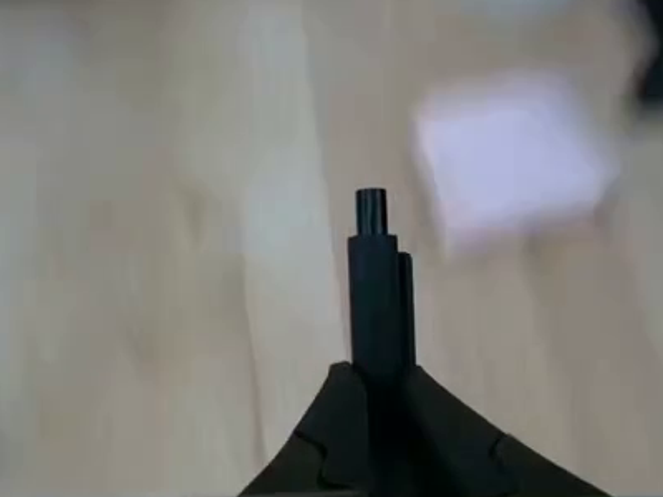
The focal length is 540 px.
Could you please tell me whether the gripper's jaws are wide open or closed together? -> The jaws are closed together around a slim black object.
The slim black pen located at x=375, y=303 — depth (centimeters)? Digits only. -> 9.9
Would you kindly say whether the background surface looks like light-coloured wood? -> Yes, it does.
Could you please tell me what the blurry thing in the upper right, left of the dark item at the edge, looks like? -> A pale pinkish-white, squarish object
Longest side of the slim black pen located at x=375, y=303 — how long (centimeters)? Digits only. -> 3.7
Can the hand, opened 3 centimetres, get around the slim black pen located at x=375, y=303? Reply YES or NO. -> YES.
